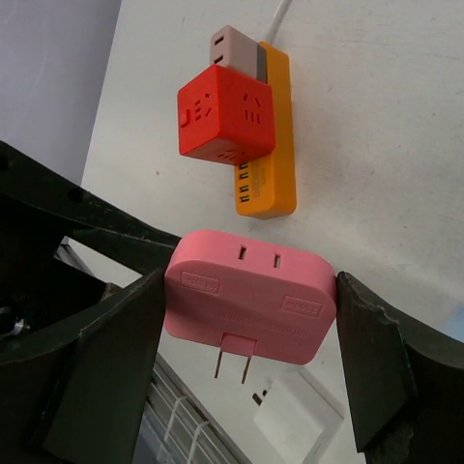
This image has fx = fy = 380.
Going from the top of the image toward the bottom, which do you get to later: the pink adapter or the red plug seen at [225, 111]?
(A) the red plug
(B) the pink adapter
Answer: B
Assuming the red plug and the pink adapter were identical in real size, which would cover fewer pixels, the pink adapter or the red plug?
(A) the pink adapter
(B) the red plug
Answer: B
